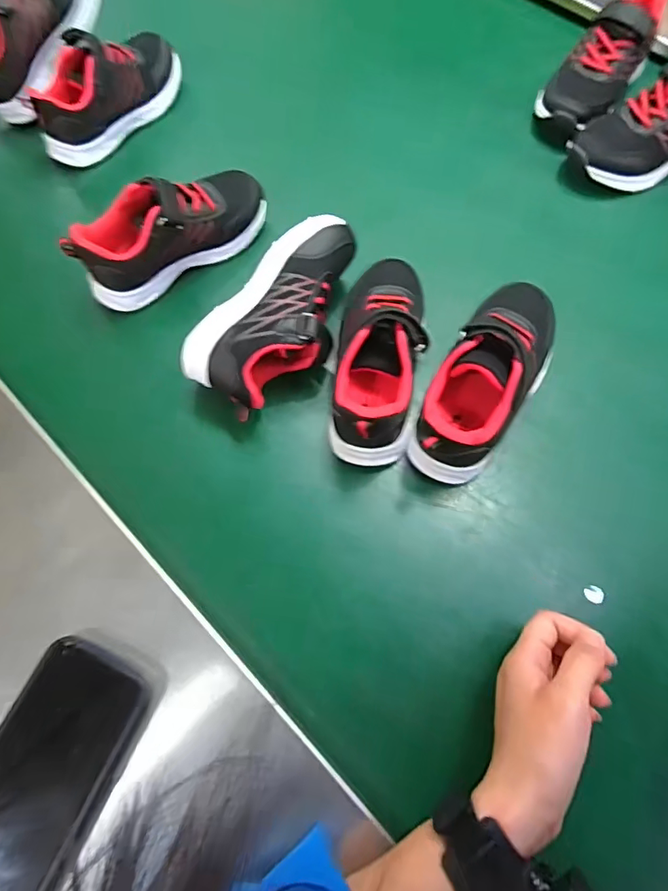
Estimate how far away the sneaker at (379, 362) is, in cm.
41.8
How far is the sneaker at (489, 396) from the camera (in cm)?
40.7
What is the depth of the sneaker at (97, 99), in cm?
54.3
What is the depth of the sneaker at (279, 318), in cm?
43.1
